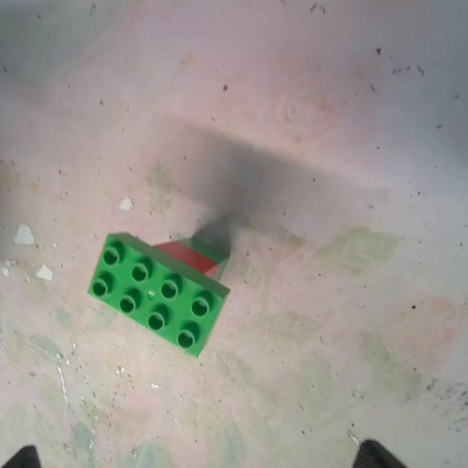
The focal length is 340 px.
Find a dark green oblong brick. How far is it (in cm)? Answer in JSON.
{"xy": [156, 292], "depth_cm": 16.2}
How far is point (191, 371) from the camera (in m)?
0.270
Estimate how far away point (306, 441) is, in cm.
25.1
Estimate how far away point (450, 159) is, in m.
0.209
